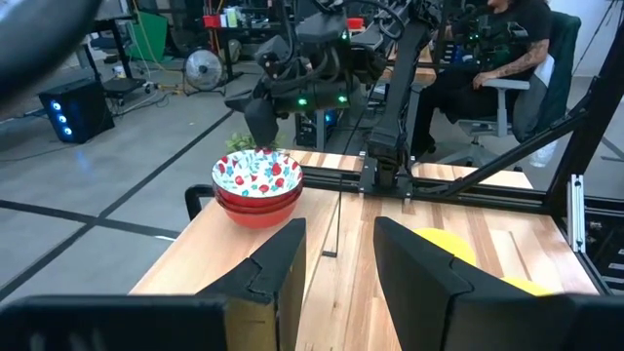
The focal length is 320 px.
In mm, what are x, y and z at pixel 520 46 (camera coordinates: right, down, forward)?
(1094, -701, 1657)

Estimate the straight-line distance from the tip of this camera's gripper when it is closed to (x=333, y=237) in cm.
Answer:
54.1

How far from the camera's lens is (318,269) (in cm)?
57.0

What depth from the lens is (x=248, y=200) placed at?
1.236 ft

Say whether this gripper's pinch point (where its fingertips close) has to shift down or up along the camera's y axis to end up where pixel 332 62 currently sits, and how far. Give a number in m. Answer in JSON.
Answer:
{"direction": "up", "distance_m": 0.170}

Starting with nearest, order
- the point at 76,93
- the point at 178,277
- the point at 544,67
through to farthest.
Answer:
1. the point at 178,277
2. the point at 544,67
3. the point at 76,93

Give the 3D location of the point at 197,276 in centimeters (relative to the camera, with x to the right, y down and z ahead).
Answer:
(-13.8, 11.6, 37.3)

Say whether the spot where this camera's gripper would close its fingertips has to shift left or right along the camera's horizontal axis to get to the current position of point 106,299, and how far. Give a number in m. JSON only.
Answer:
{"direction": "left", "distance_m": 0.033}

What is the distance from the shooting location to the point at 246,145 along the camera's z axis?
71.6cm

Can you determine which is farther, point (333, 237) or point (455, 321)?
point (333, 237)

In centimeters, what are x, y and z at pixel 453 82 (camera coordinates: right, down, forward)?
(86.9, -59.6, 195.1)

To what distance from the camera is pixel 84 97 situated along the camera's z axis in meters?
2.927

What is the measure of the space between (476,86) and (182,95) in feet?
11.792

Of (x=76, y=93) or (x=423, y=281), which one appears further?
(x=76, y=93)

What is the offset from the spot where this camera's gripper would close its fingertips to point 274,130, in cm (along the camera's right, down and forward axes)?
(-6.5, -8.6, 33.2)

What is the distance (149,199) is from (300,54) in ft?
6.926

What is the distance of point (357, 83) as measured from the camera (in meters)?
0.459

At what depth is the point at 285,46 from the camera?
43.4 centimetres

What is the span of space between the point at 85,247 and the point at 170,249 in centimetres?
179.6

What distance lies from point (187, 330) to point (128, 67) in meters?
5.086

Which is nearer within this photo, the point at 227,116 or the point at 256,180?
the point at 256,180

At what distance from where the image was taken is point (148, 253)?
173.7cm

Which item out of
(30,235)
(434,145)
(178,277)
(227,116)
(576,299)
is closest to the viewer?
(576,299)

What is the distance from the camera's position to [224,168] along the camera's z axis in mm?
441

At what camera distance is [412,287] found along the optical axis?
7.6 cm

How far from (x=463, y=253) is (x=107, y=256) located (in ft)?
6.073

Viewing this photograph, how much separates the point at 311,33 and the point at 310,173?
1.558 feet
